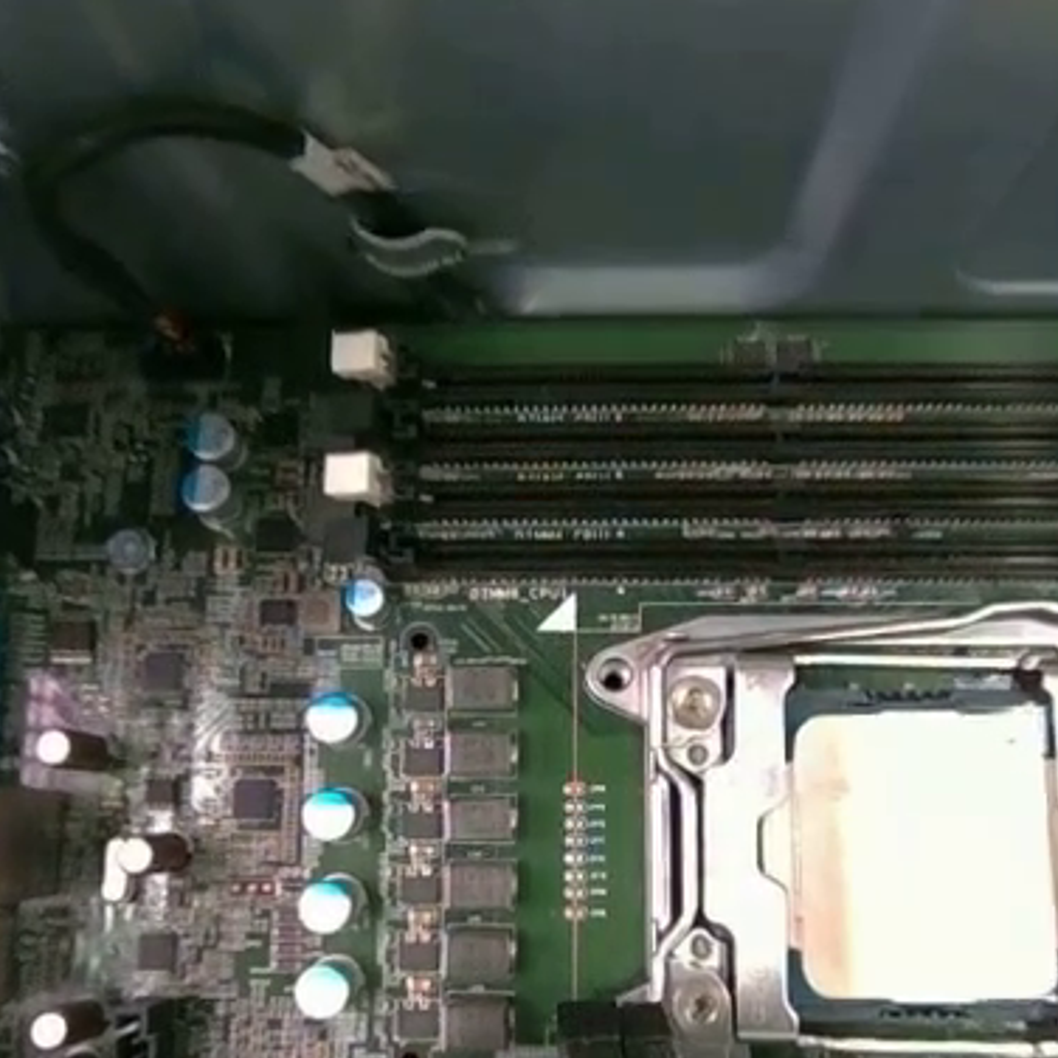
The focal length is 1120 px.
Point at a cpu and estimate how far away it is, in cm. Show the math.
Pixel: (921, 859)
Edge pixels: (919, 707), (926, 1002)
Apparent size = sqrt((926 - 919)^2 + (1002 - 707)^2) = 295 px
True size: about 4.4 cm
Distance = focal length * true size / apparent size = 1120 * 4.4 / 295 = 16.7 cm
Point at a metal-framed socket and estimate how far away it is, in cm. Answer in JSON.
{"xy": [685, 842], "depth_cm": 17.3}
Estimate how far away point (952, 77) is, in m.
0.136
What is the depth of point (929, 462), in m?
0.187
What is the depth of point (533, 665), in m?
0.184
